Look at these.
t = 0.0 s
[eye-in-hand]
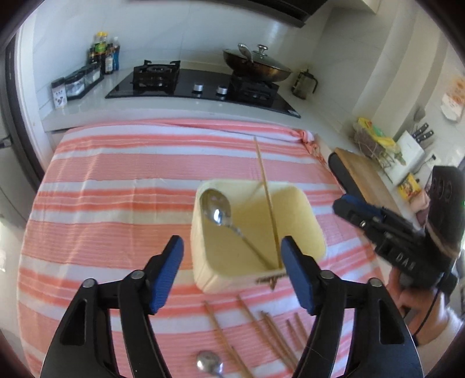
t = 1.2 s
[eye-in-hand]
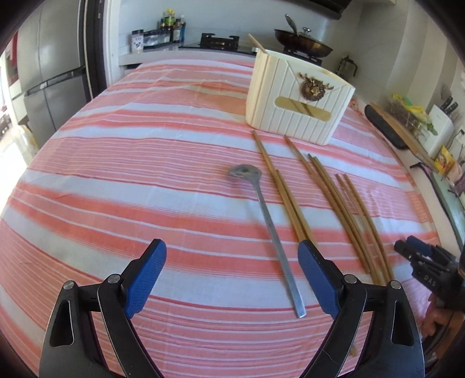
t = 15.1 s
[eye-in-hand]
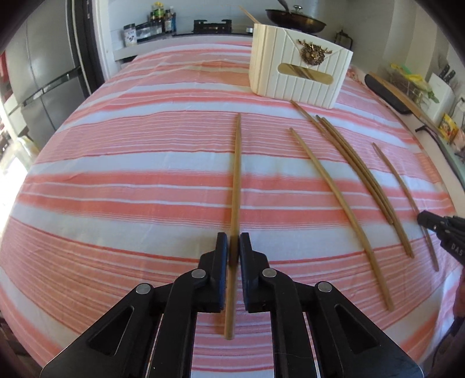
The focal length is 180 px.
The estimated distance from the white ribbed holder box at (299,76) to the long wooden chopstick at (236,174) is 204 millimeters.
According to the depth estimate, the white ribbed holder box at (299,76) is 223 millimeters from the camera.
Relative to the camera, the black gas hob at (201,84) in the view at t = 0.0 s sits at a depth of 542 millimeters.
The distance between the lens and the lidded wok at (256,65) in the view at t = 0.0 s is 535 millimeters.
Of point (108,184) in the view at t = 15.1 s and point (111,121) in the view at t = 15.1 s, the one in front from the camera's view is point (108,184) in the view at t = 15.1 s.
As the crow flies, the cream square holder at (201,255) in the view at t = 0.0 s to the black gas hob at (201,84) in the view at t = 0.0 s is 576 millimeters.
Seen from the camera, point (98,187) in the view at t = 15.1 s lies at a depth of 147 millimeters.
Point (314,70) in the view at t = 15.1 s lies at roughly 211 millimeters from the camera.
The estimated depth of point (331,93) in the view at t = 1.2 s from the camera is 208 millimeters.
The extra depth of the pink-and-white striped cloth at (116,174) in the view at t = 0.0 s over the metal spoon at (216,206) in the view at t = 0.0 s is 111 millimeters.
